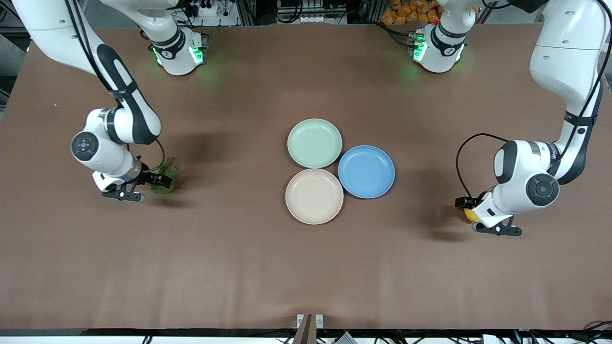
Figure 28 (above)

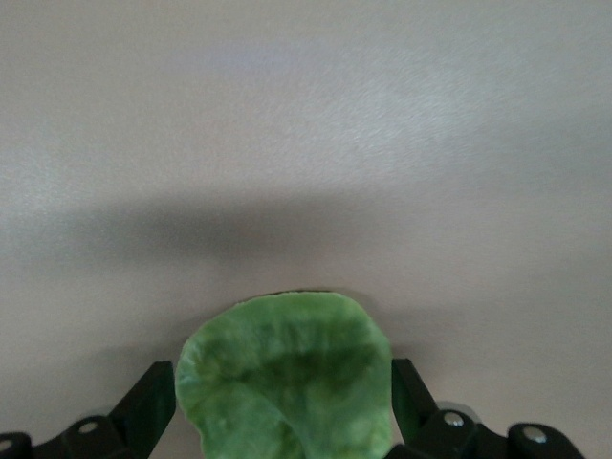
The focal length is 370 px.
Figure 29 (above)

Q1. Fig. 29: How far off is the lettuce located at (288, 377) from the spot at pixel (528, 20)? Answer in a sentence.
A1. The spot at pixel (528, 20) and the lettuce located at (288, 377) are 17.0 centimeters apart.

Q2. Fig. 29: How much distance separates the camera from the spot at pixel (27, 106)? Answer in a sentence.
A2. The range from the camera to the spot at pixel (27, 106) is 15.0 centimeters.

